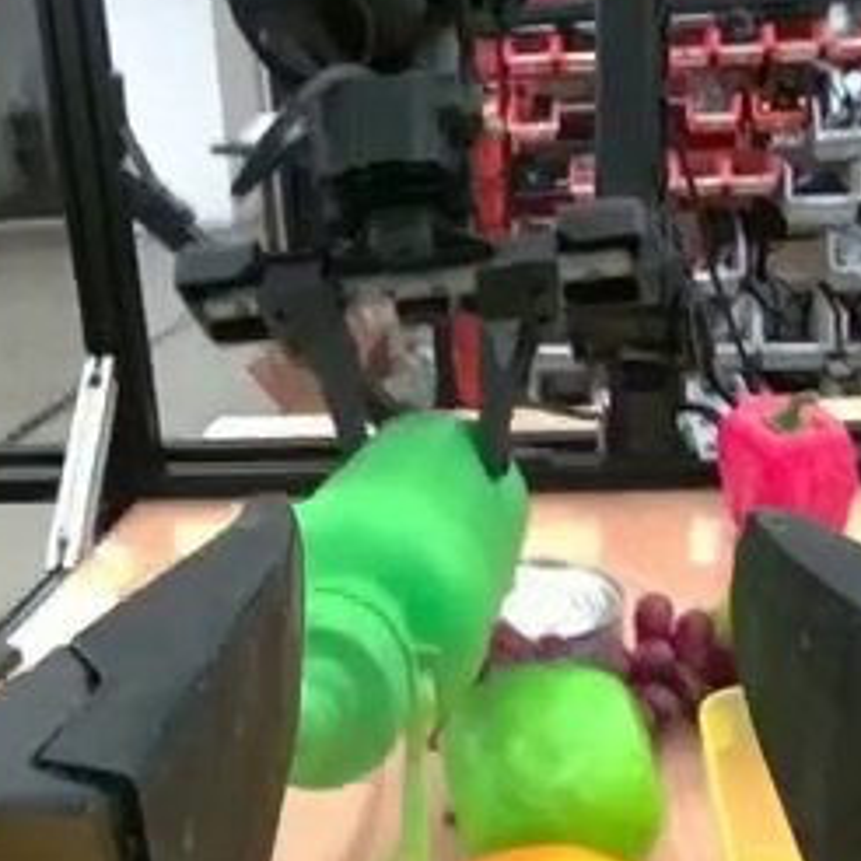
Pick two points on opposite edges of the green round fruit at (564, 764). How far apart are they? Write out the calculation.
True size ≈ 7.0 cm
Endpoints: (446, 764), (656, 764)
Apparent size = 656 − 446 = 210 px
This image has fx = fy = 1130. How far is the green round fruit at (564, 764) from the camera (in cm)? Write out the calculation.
Distance from the camera = focal length × true size ÷ apparent size = 1130 × 7.0 ÷ 210 = 37.7 cm
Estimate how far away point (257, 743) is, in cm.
8.3
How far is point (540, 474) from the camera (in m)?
0.76
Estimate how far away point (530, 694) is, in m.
0.39
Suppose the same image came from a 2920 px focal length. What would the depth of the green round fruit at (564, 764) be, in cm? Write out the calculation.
Distance from the camera = focal length × true size ÷ apparent size = 2920 × 7.0 ÷ 210 = 97.3 cm
